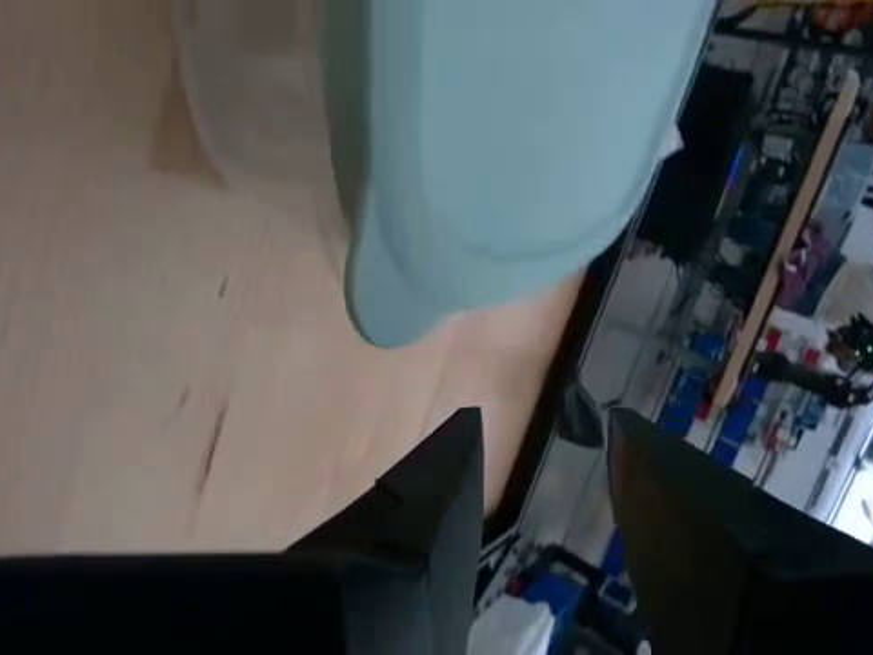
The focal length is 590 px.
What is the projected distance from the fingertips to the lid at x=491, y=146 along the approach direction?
1.6 in
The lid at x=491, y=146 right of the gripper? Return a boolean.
false
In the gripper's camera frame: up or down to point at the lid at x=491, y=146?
up
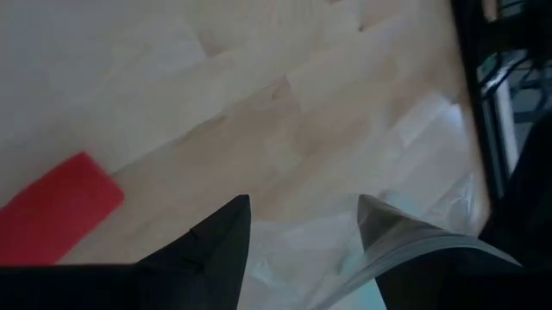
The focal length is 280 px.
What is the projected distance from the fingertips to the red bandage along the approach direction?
2.2 in
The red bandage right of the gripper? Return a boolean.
false
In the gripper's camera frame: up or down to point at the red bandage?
down
